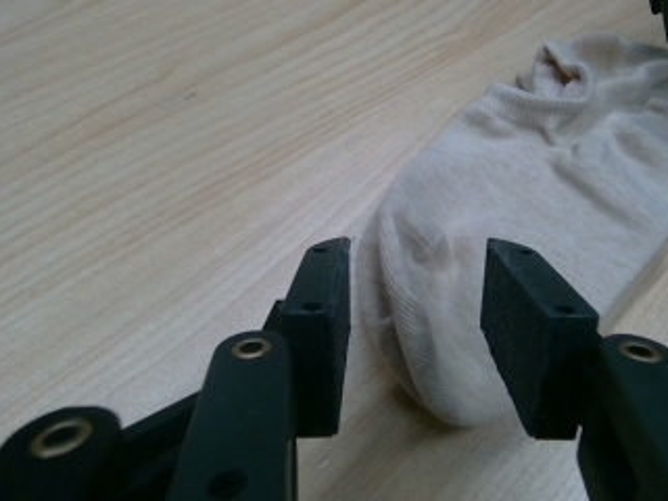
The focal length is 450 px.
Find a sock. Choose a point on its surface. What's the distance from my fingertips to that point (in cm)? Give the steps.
Where the fingertips would meet: pixel (412, 280), depth ≈ 11.4 cm
Sock: pixel (556, 172), depth ≈ 16.5 cm
Forward = object depth - fingertip depth = 16.5 - 11.4 = 5.1 cm
Right of the fingertips ≈ 5.7 cm
Down from the fingertips ≈ -3.6 cm
Total distance = √(forward² + right² + down²) = √(5.1² + 5.7² + (-3.6)²) = 8.5 cm
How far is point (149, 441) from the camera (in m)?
0.061
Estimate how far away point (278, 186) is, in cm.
17.3
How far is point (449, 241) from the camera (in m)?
0.140
